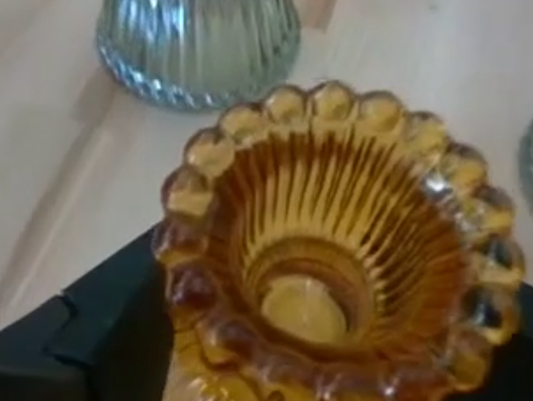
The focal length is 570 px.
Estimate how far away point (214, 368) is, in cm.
6.9
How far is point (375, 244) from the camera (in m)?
0.087
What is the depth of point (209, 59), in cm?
17.2
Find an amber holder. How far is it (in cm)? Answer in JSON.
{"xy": [341, 257], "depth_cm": 9.2}
